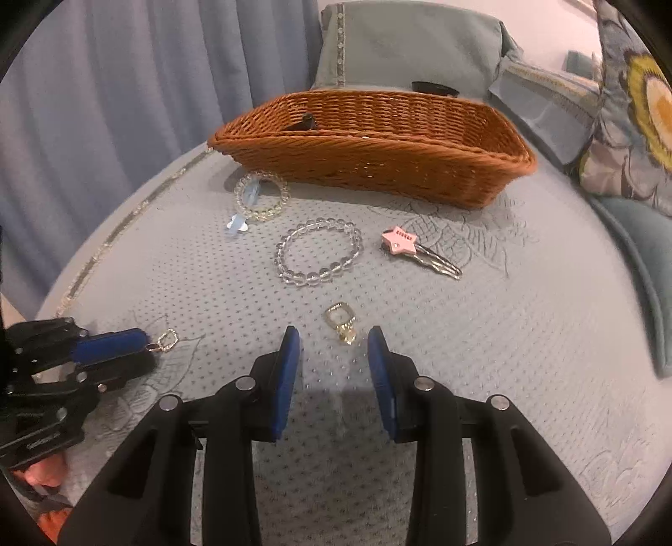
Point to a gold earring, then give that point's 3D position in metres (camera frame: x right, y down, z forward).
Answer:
(342,321), at (0.004, 0.026, 0.137)

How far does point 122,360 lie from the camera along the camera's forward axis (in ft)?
0.333

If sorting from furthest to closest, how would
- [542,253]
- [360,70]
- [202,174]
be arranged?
[360,70]
[202,174]
[542,253]

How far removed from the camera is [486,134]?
223mm

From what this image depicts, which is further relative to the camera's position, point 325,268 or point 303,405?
point 325,268

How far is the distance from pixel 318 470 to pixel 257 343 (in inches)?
2.89

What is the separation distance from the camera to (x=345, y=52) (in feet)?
2.621

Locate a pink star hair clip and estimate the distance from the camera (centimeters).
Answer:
(414, 248), 15.4 centimeters

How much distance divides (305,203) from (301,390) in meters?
0.152

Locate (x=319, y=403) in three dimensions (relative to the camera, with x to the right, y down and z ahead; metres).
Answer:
(-0.007, 0.061, 0.109)

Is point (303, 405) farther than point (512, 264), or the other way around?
point (512, 264)

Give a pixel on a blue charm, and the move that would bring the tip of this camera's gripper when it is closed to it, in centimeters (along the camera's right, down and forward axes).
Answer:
(251, 194), offset (-7.5, -10.7, 8.6)

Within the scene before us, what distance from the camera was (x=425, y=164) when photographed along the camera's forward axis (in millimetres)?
163

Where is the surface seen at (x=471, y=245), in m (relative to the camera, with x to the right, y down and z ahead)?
(0.098, -0.020, 0.166)

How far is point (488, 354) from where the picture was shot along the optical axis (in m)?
0.114

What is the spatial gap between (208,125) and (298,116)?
1.401 feet

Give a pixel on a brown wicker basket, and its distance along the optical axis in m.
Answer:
(378, 143), 0.152 m

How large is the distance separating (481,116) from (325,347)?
30.8cm

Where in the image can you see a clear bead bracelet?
(319, 252)

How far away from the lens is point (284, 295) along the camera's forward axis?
15.2 centimetres

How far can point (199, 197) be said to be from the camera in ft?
0.816

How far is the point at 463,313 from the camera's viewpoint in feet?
0.433
